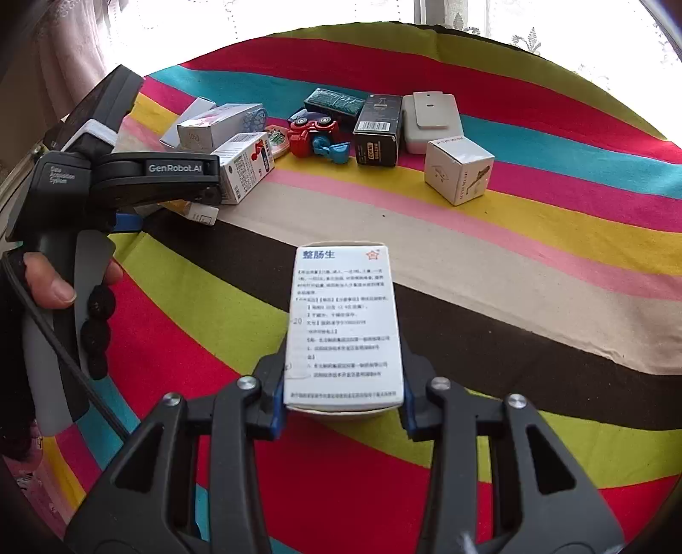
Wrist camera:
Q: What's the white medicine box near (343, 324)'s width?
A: 3.9 cm.
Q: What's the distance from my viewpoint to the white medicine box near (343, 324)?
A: 8.9 cm.
